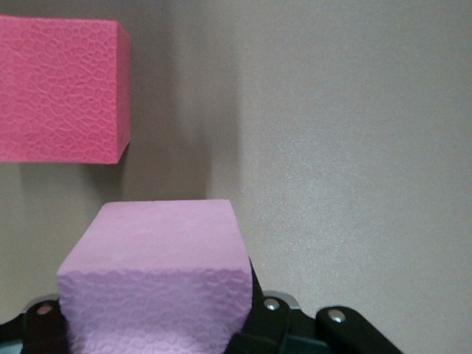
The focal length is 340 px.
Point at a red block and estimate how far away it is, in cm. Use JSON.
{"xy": [41, 86], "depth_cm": 13.8}
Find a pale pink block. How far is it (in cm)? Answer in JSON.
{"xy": [156, 272], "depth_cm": 10.8}
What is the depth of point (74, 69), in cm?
13.9
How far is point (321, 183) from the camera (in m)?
0.203
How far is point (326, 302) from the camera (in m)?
0.215
